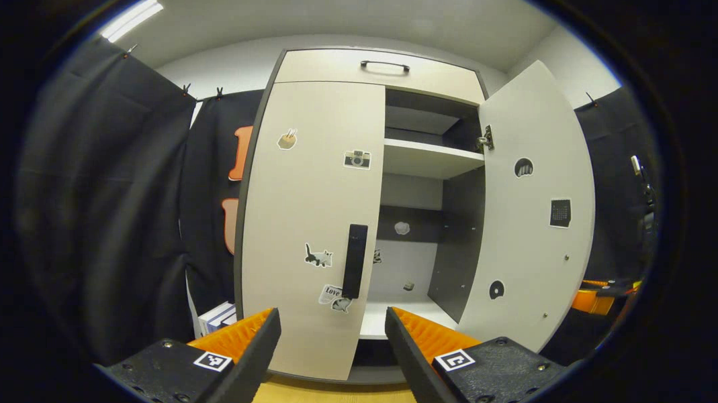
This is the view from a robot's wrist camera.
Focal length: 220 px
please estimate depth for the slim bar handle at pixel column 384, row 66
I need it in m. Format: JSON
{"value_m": 0.420}
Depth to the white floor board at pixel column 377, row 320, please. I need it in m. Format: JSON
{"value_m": 0.469}
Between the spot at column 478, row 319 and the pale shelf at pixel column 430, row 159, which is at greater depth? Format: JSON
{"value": "pale shelf at pixel column 430, row 159"}
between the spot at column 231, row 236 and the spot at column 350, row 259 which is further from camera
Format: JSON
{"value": "spot at column 231, row 236"}
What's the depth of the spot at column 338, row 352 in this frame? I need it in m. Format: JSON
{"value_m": 0.360}
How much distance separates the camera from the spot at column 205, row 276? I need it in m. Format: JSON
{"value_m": 0.821}
